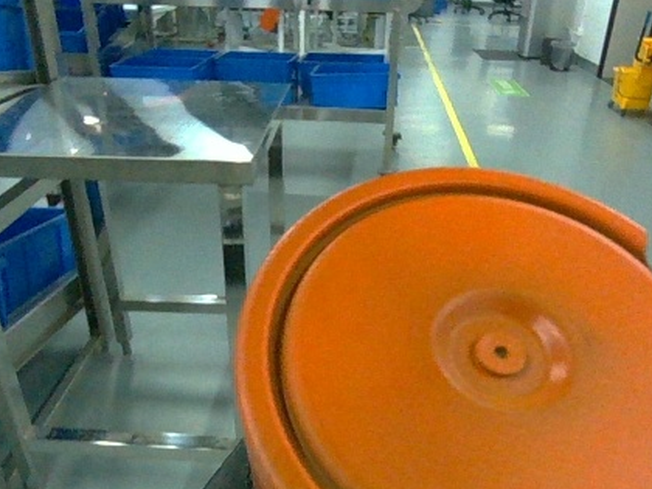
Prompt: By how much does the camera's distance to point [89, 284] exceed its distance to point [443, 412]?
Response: Approximately 1.64 m.

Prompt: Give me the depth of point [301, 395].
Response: 0.06 m or so.

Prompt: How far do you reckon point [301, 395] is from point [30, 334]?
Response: Approximately 1.59 m.

